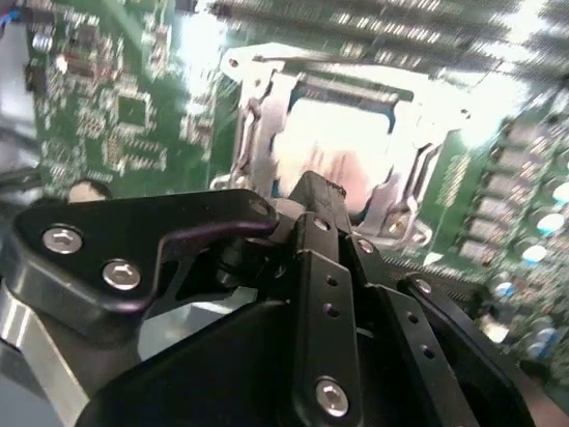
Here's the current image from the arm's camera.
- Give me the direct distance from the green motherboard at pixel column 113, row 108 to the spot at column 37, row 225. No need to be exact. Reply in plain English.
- Close to 13 cm.
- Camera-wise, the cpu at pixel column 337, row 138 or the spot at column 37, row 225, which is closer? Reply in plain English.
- The spot at column 37, row 225 is nearer.
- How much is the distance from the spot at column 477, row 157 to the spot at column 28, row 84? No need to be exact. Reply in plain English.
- Close to 20 cm.
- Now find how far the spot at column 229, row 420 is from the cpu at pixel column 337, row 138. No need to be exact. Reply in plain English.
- Best guess: 13 cm.
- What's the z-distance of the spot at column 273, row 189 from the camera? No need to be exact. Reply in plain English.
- 18 cm, roughly.
